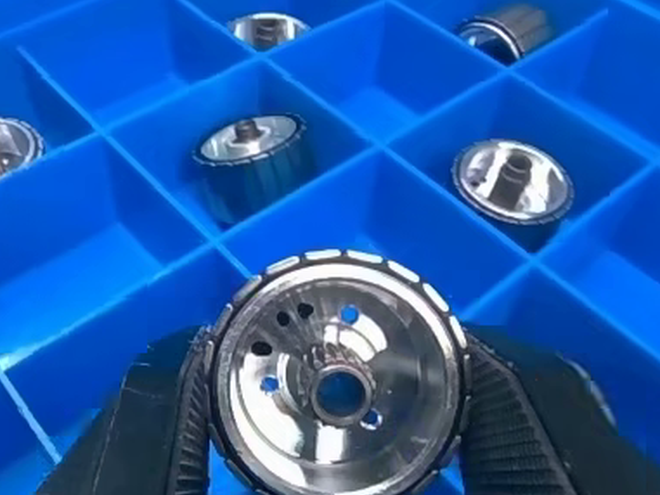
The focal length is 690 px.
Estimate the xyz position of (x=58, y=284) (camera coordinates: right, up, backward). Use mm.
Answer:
(-76, -10, -183)

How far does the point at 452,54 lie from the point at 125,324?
0.126m

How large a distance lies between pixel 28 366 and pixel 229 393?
0.207 feet

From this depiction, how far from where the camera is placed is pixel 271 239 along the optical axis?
0.552 feet

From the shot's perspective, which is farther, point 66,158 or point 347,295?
point 66,158

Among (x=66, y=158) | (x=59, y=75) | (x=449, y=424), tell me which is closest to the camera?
(x=449, y=424)

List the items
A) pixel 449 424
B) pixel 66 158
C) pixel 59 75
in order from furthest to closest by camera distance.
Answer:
pixel 59 75, pixel 66 158, pixel 449 424

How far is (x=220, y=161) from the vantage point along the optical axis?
18.7 centimetres

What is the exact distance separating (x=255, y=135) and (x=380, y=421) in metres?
0.116

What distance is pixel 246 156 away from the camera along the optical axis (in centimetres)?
18.7

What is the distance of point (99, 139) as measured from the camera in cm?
17.5

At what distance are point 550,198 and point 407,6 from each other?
0.263 feet

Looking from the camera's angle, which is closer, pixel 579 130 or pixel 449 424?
pixel 449 424

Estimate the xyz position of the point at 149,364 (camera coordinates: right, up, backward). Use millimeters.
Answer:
(-22, -15, -83)

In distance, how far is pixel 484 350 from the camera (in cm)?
9.0

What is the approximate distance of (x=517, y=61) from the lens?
0.203m

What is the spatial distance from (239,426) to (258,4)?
0.183 metres

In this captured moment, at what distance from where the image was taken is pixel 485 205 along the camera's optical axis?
18.2cm

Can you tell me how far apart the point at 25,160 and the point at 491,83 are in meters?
0.130

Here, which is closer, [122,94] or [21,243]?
[21,243]

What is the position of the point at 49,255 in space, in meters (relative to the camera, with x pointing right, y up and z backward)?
(-0.079, -0.002, -0.185)

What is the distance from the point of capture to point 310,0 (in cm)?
23.8

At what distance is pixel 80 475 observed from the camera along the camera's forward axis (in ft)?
0.208
